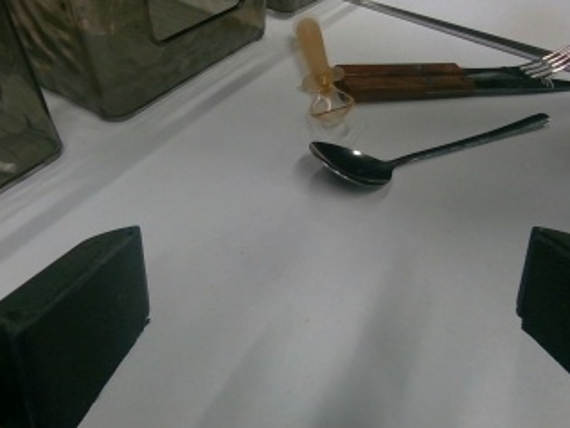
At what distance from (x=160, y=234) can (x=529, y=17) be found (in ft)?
1.398

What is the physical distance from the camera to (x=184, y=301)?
0.489 ft

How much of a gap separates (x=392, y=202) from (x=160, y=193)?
0.368 ft

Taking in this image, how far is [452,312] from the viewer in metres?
0.156

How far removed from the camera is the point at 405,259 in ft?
0.561

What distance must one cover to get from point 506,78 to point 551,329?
0.863 ft

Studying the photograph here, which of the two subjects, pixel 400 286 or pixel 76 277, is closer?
pixel 76 277

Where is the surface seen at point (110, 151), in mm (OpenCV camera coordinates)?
(-87, -31, 199)

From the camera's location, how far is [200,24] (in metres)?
0.232

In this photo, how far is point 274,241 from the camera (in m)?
0.172

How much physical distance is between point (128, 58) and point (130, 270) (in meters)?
0.159

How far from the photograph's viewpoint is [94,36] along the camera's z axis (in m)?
0.185

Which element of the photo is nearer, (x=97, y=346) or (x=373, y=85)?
(x=97, y=346)

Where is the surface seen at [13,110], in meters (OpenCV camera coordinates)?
(-0.113, -0.043, 0.165)

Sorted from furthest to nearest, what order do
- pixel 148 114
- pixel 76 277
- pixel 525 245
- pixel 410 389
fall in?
1. pixel 148 114
2. pixel 525 245
3. pixel 410 389
4. pixel 76 277

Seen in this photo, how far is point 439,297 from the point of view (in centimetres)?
16.0

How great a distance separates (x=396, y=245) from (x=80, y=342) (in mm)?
139

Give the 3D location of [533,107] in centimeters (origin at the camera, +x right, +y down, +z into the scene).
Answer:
(17.5, -7.6, 26.8)

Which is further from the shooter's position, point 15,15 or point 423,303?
point 15,15

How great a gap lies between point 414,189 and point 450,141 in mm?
54

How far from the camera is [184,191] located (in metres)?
0.186

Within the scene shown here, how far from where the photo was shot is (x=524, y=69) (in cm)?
29.5

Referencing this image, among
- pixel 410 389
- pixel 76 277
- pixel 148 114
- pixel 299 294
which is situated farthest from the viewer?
pixel 148 114
